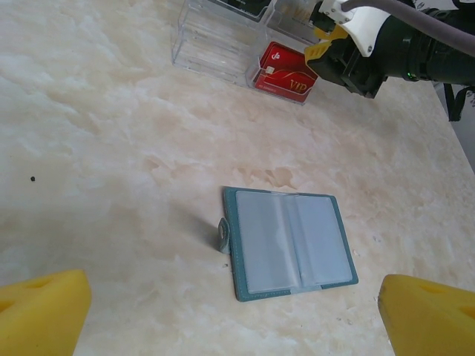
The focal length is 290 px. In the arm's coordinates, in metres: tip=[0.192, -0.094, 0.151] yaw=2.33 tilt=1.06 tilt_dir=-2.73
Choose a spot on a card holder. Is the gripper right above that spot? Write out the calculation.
Card holder: at (289, 241)
Going straight down, the gripper lands at: (128, 315)
Error right in the picture ≈ 0.141 m
Error up in the picture ≈ 0.073 m
Picture right, in the arm's axes = (cos(yaw), sin(yaw)) = (cos(2.33), sin(2.33)) = (-0.688, 0.725)
Picture up, in the arm's axes = (-sin(yaw), cos(yaw)) = (-0.725, -0.688)
Move = error right · picture right + error up · picture up = 0.141 · (-0.688, 0.725) + 0.073 · (-0.725, -0.688) = (-0.150, 0.052) m
Target = tip + move = (0.192, -0.094) + (-0.150, 0.052) = (0.042, -0.042) m
Length of the move = √((-0.150)² + 0.052²) = 0.159 m
Lined up (within 0.02 m)? 0.159 ≥ 0.02, so no
